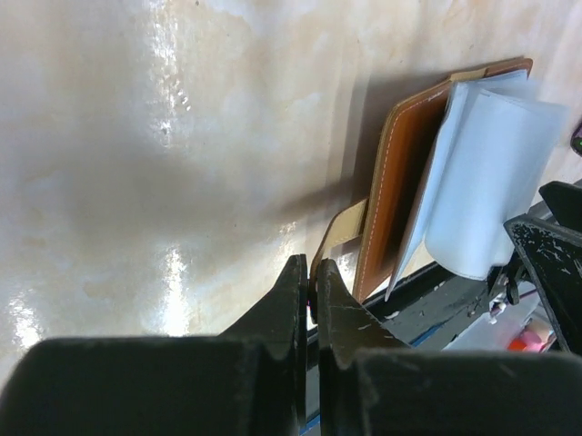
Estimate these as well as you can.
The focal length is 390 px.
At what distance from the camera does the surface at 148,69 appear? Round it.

10 centimetres

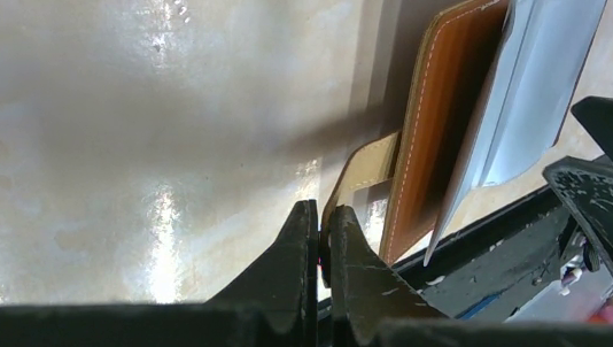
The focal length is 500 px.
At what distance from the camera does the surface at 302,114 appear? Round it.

15 centimetres

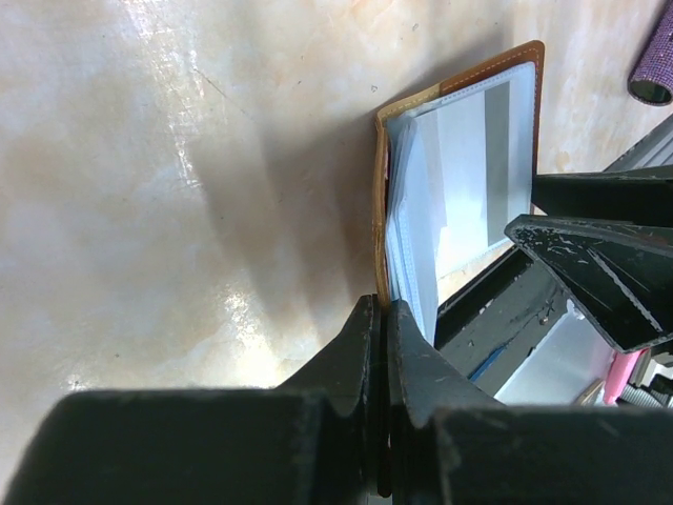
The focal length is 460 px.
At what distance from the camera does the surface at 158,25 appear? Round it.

11 centimetres

